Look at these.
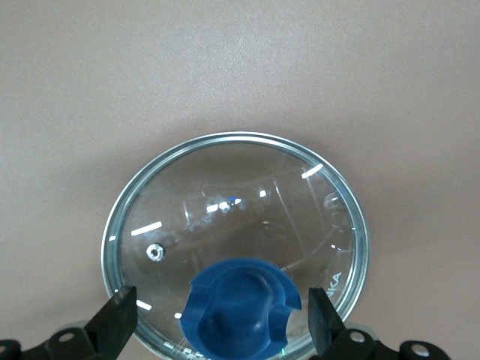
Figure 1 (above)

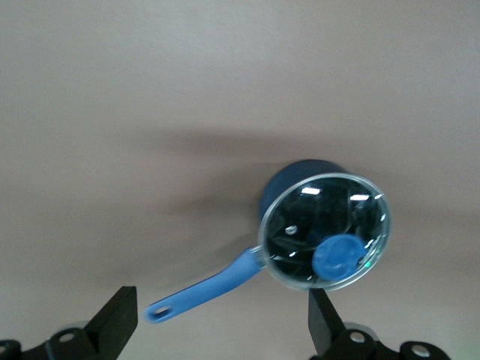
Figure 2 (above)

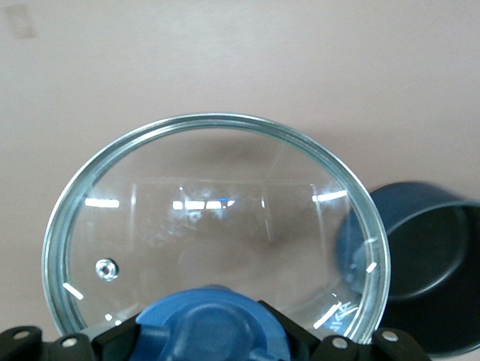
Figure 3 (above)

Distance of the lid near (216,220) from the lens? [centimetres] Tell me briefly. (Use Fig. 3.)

30.5 centimetres, roughly.

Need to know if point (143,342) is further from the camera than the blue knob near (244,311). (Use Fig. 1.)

Yep.

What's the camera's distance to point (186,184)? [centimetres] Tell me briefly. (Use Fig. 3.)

31.1 centimetres.

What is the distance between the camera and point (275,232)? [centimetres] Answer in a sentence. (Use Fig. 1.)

It's 19.1 centimetres away.

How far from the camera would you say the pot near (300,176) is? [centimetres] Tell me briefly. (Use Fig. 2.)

Depth: 36.1 centimetres.

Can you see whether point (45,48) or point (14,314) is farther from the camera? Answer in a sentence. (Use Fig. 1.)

Point (14,314) is deeper.

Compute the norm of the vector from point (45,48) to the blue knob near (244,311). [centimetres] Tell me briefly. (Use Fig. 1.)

Roughly 17.7 centimetres.

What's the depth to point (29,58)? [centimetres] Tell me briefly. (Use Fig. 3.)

Depth: 30.5 centimetres.

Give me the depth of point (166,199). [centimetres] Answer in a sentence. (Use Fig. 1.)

The camera is 18.2 centimetres from point (166,199).

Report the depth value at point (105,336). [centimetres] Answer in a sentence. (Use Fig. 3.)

I'd estimate 11.0 centimetres.

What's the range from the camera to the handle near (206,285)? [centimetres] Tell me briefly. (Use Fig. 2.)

About 37.5 centimetres from the camera.

